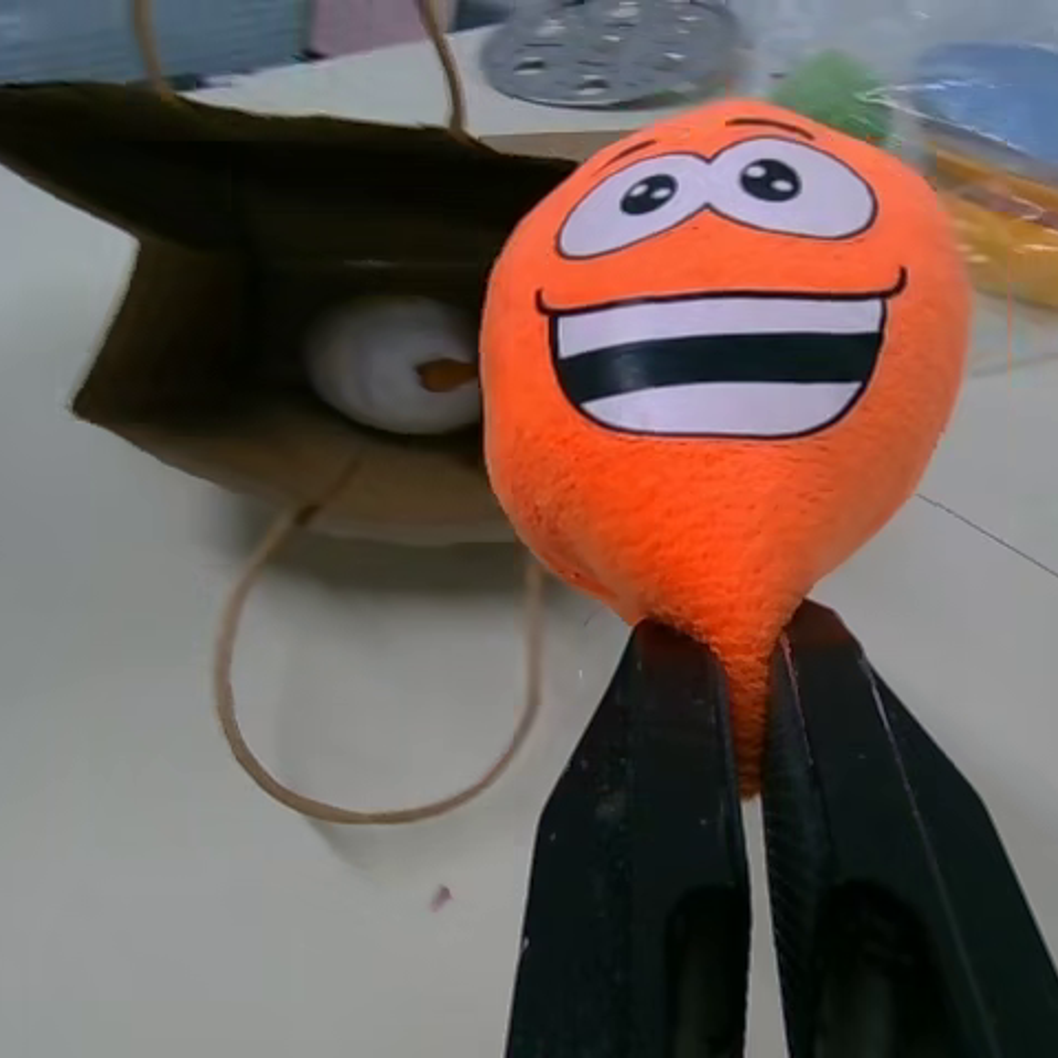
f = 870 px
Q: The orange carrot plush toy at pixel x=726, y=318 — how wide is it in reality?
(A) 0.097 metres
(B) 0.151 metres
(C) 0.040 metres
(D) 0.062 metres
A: (D)
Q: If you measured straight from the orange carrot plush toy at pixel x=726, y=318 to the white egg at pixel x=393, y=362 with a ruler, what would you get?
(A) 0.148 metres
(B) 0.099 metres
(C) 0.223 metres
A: (C)
